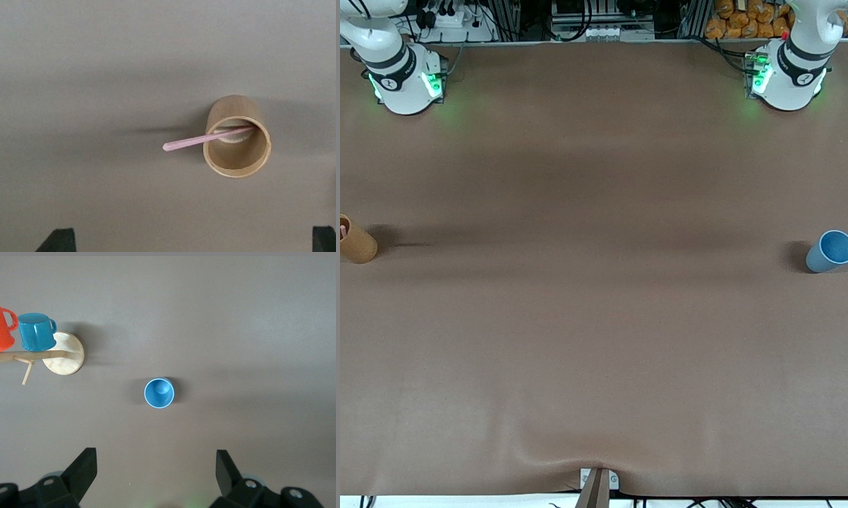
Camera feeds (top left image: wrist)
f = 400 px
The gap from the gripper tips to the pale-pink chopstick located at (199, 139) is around 32.1 cm.
